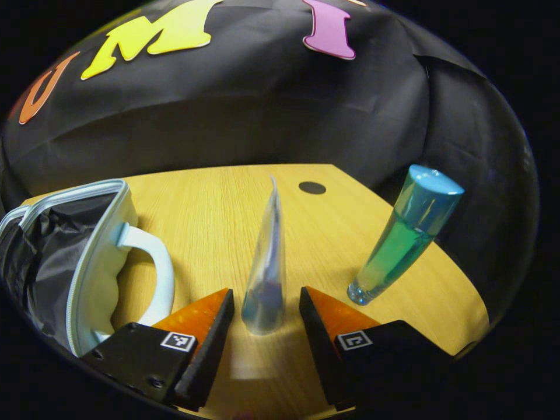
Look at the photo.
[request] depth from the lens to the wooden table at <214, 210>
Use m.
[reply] Close to 0.263 meters.
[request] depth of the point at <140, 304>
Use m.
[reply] Close to 0.115 meters.
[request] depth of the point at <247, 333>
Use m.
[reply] Close to 0.114 meters.
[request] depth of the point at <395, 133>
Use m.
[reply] Close to 0.420 meters.
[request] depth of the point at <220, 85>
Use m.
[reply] Close to 0.270 meters.
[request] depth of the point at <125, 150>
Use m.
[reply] Close to 0.282 meters.
